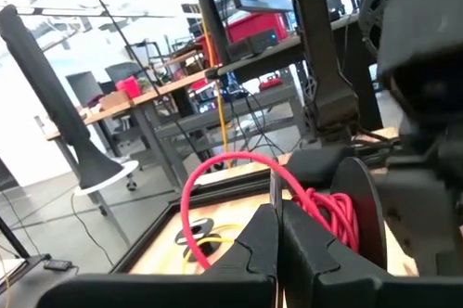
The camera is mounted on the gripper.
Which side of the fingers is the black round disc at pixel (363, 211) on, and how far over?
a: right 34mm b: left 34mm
a
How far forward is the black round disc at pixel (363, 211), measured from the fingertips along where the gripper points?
9mm
